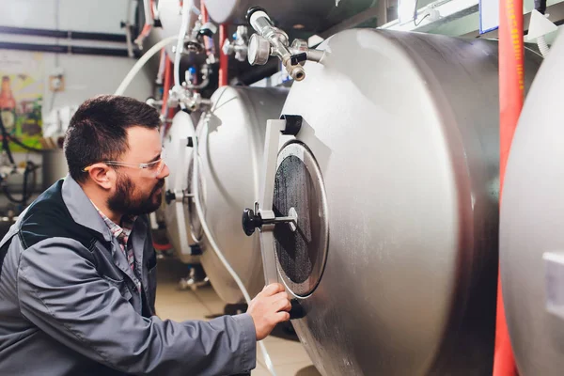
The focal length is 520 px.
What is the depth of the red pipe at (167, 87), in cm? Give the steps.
Endpoints: (168, 55), (164, 121)
Actual size ≈ 35.8 cm
Size in pixels = √((168 − 164)² + (121 − 55)²) = 66 px
Distance = focal length × actual size / size in pixels = 520 × 35.8 / 66 = 282.1 cm
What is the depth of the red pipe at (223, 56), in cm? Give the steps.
Endpoints: (223, 23), (223, 86)
Actual size ≈ 25.1 cm
Size in pixels = 86 − 23 = 63 px
Distance = focal length × actual size / size in pixels = 520 × 25.1 / 63 = 207.2 cm
